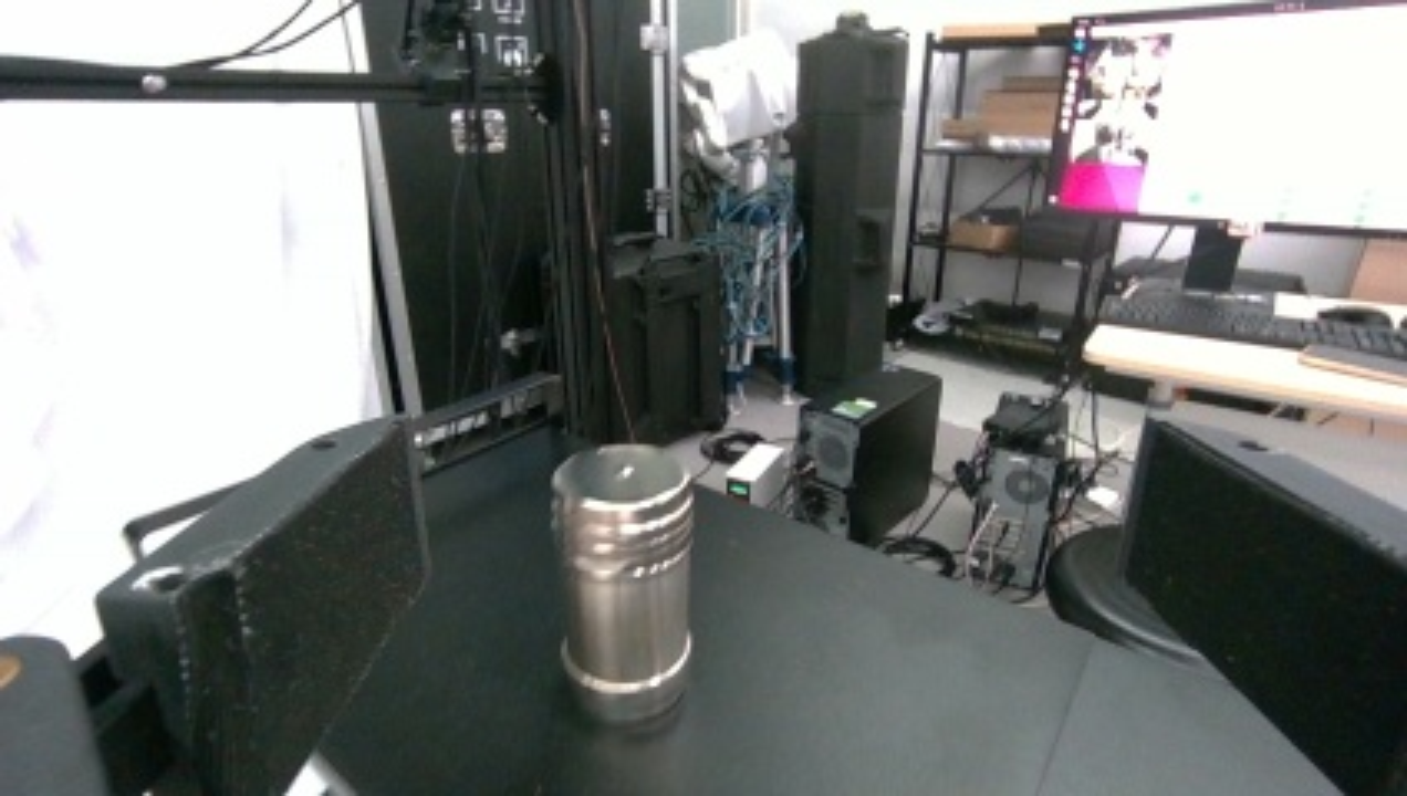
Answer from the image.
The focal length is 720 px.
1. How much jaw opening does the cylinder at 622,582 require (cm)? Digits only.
4
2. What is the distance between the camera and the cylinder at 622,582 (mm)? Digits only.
207
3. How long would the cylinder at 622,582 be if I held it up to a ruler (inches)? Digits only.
3
